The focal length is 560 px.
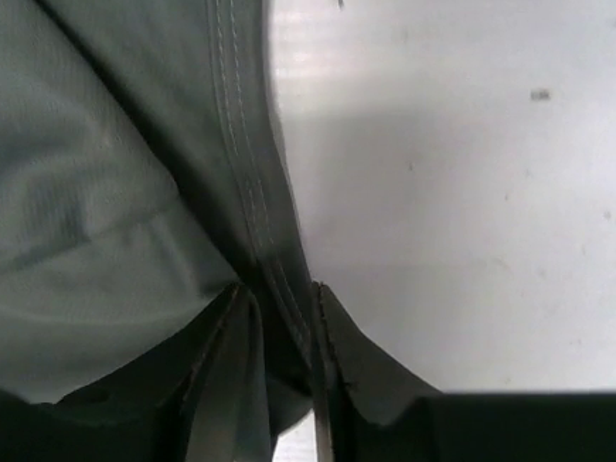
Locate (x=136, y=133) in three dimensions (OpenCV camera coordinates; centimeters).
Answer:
(-4.3, -2.5, 14.0)

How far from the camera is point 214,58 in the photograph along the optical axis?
0.130 meters

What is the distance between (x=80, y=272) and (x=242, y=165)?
0.203ft

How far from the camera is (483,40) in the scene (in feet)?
0.411

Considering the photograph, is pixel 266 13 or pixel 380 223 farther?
pixel 380 223

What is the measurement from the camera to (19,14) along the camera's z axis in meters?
0.127

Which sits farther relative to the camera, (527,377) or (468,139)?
(527,377)

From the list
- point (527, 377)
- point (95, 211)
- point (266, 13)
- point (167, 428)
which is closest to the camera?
point (167, 428)

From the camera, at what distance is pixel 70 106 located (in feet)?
0.444

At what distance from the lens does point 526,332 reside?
168 millimetres

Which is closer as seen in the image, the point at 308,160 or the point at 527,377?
the point at 308,160

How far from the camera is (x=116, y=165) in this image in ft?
0.466

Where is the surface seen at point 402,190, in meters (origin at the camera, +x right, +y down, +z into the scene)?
(0.025, -0.011, 0.146)

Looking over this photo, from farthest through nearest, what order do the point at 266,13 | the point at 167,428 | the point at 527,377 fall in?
the point at 527,377 → the point at 266,13 → the point at 167,428

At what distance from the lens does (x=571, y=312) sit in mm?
164

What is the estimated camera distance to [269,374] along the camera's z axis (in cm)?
17.0

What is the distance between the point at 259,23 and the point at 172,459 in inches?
3.70

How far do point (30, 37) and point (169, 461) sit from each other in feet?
0.350

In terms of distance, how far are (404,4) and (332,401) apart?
0.086m

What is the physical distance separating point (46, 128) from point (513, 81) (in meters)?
0.115

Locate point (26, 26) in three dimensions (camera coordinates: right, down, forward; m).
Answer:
(-0.066, -0.048, 0.128)

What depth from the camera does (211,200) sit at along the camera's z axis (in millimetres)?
148

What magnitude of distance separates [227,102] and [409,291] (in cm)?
7.5
